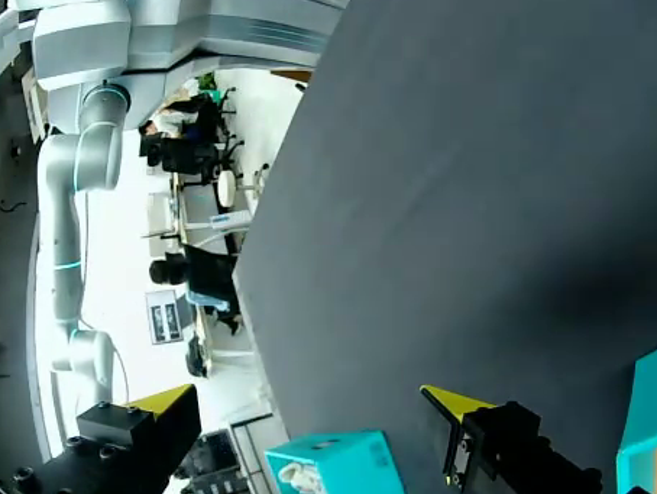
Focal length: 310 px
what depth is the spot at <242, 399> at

9.4 feet

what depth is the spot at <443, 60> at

1.0 feet

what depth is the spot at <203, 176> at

11.4 feet

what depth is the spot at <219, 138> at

11.9 feet

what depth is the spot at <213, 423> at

8.4 feet

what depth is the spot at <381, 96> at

1.4 feet

